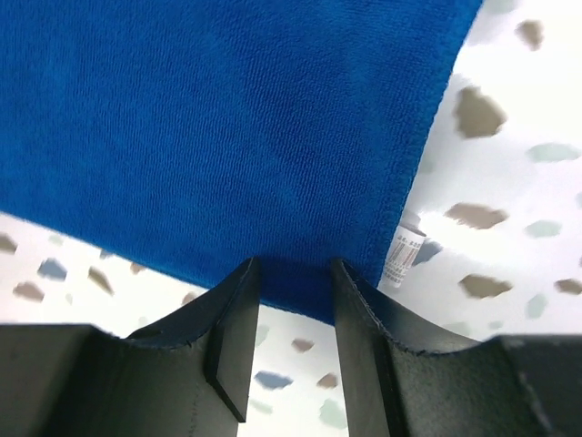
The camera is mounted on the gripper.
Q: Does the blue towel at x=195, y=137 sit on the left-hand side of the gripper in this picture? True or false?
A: true
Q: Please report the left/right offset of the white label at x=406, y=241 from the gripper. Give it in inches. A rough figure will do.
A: right 2 in
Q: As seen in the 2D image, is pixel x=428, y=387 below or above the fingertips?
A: below
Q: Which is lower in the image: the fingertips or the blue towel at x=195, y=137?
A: the fingertips
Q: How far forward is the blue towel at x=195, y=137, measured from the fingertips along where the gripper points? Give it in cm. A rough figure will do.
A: 4 cm
